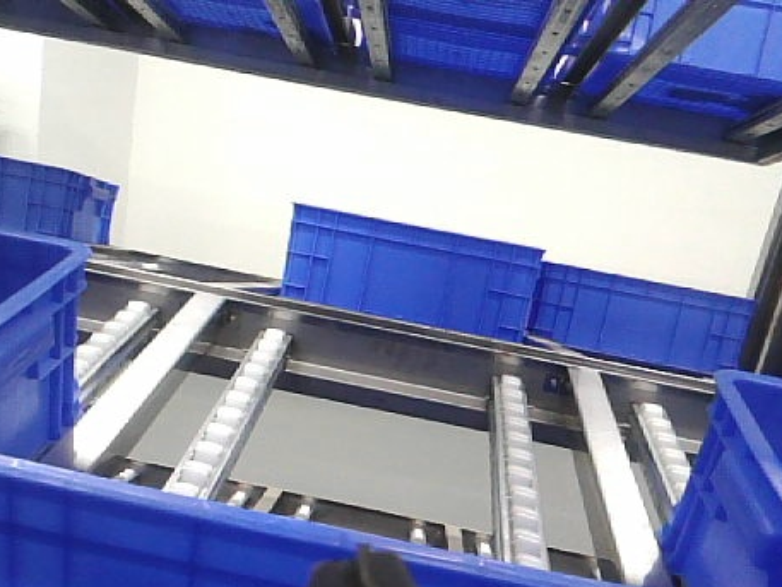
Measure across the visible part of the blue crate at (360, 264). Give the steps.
Real size ~ 41.3 cm
Edge pixels: (288, 250), (531, 296)
Size in pixels = sqrt((531 - 288)**2 + (296 - 250)**2) = 247 px
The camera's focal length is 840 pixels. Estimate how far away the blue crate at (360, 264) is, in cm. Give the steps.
Depth = focal length * real size / size in pixels = 840 * 41.3 / 247 = 140.5 cm
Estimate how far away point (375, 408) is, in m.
1.081
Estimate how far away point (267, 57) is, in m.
1.921
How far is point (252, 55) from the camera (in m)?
1.925
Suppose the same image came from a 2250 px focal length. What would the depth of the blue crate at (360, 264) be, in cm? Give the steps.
Depth = focal length * real size / size in pixels = 2250 * 41.3 / 247 = 376.2 cm
